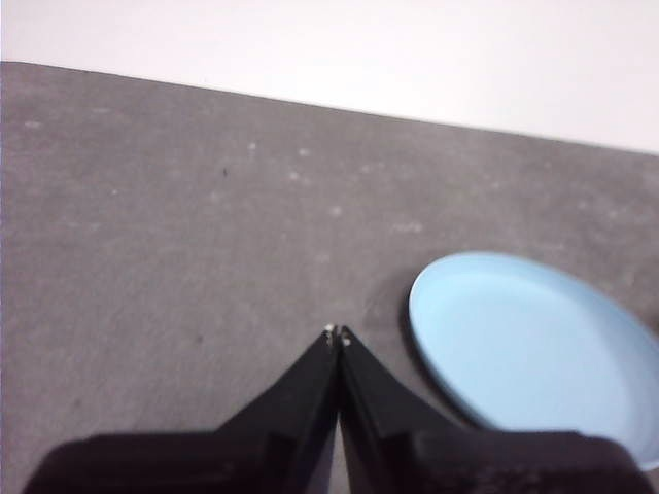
How far to go forward till I'm level with the plate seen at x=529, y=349?
=> For the fingertips to be even with the plate, the arm must advance 7.7in.
which direction should the robot hand go, and how much, to face the plate straight on
=> Centering the claw on the plate means moving it 5.8in right and 5.0in down.
